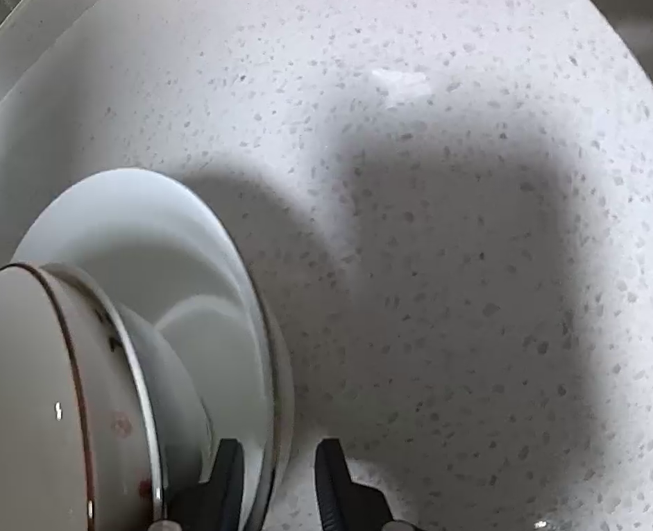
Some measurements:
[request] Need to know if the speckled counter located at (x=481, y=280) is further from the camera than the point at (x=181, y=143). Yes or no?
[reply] No
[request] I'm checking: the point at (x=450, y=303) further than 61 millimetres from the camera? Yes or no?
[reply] Yes
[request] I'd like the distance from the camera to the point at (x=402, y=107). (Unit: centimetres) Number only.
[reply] 15.6
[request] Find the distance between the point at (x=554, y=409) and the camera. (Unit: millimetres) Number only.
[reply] 112
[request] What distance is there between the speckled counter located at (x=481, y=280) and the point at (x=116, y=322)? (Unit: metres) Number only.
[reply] 0.108
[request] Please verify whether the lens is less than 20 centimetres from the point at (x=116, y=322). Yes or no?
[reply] Yes
